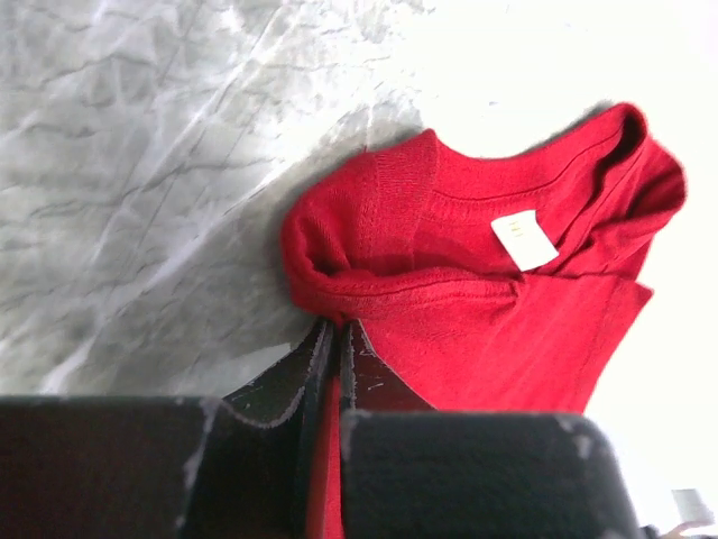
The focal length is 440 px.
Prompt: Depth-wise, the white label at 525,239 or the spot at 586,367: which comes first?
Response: The white label at 525,239.

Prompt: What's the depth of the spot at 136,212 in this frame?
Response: About 3.9 in.

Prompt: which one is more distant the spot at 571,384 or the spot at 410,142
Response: The spot at 571,384.

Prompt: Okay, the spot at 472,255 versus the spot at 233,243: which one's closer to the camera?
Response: The spot at 233,243.

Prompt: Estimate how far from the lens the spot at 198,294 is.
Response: About 4.6 in.

